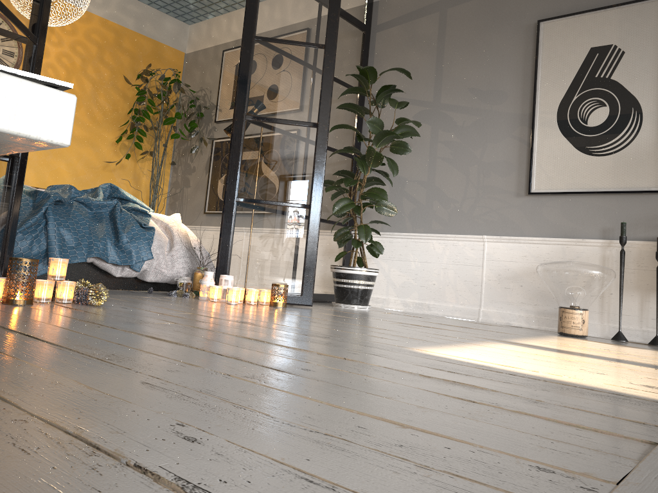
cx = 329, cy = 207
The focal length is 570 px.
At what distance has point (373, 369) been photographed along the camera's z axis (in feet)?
4.99

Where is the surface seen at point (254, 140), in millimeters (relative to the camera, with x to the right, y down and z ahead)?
(-493, -444, 3776)

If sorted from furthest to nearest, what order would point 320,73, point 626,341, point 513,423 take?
1. point 320,73
2. point 626,341
3. point 513,423

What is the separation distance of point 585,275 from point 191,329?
2231mm

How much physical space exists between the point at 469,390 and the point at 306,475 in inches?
29.7

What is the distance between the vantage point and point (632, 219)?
3450mm

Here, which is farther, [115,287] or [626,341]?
[115,287]

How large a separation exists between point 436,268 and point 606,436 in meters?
3.20

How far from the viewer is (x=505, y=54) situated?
413 centimetres

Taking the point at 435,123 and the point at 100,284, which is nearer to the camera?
the point at 100,284

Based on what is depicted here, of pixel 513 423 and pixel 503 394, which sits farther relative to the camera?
pixel 503 394

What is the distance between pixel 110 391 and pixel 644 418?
1.09 meters

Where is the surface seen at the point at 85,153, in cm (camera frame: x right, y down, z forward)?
(-245, -54, 573)

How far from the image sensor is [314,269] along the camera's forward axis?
12.2 feet

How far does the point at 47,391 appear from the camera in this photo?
0.98 m

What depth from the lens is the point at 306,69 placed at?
152 inches

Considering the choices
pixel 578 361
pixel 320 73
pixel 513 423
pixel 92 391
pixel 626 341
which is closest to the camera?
pixel 92 391

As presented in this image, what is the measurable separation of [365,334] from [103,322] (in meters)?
1.04

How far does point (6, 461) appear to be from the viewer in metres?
0.65

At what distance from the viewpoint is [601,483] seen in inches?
30.3

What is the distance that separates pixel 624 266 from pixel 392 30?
2.65 m

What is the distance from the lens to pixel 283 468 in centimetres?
71

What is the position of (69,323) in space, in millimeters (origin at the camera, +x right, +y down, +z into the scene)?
(-859, 384, 1879)
